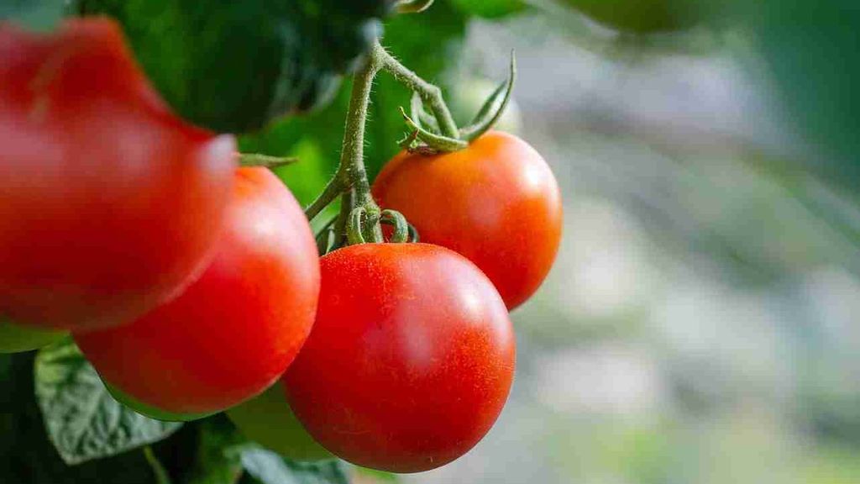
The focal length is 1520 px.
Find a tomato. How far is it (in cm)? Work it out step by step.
Location: (222, 314)
Endpoints: (136, 409), (305, 218)
Span in the image = √((305 - 136)² + (409 - 218)²) = 255 px
Physical span ≈ 5.3 cm
Distance from the camera = focal length × physical span / span in the image = 1520 × 5.3 / 255 = 31.6 cm
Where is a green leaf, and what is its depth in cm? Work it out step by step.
Location: (86, 410)
Endpoints: (35, 365), (133, 448)
Span in the image = √((133 - 35)² + (448 - 365)²) = 128 px
Physical span ≈ 3.6 cm
Distance from the camera = focal length × physical span / span in the image = 1520 × 3.6 / 128 = 42.8 cm
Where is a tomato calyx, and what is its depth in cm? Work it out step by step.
Location: (464, 136)
Endpoints: (400, 145), (512, 92)
Span in the image = √((512 - 400)² + (145 - 92)²) = 124 px
Physical span ≈ 3.5 cm
Distance from the camera = focal length × physical span / span in the image = 1520 × 3.5 / 124 = 42.9 cm
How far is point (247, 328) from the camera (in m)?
0.318
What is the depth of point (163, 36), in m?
0.276
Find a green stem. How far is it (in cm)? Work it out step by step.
Location: (354, 144)
Endpoints: (335, 246), (401, 64)
Span in the image = √((401 - 335)² + (246 - 64)²) = 194 px
Physical span ≈ 5.0 cm
Distance from the camera = focal length × physical span / span in the image = 1520 × 5.0 / 194 = 39.2 cm
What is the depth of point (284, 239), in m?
0.320
